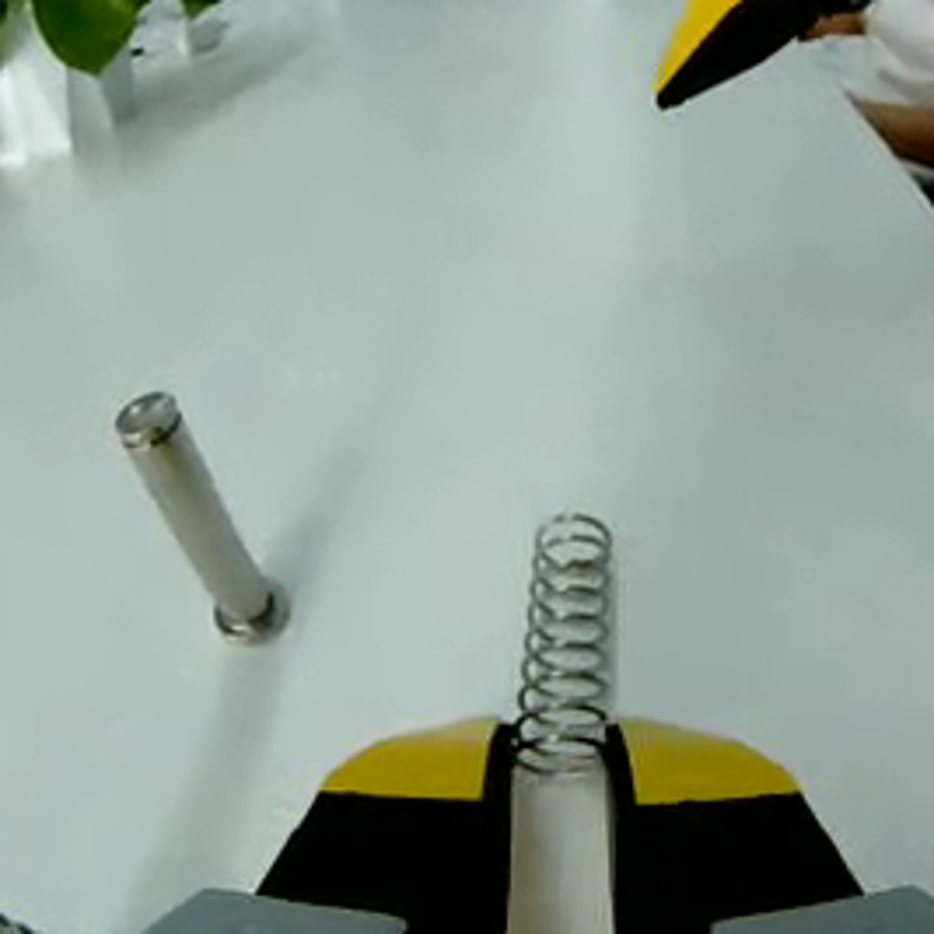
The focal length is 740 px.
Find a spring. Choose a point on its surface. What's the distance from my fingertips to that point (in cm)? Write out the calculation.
Where the fingertips would meet: at (560, 752), depth: about 11.6 cm
Spring: at (568, 585), depth: about 15.1 cm
Forward = object depth - fingertip depth = 15.1 - 11.6 = 3.5 cm
Right of the fingertips: about 0.2 cm
Down from the fingertips: about -2.1 cm
Total distance = sqrt(forward^2 + right^2 + down^2) = sqrt(3.5^2 + 0.2^2 + (-2.1)^2) = 4.1 cm
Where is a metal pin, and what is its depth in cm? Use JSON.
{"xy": [250, 603], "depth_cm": 14.0}
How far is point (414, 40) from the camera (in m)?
0.592
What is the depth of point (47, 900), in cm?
9.2
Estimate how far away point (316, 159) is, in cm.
36.0
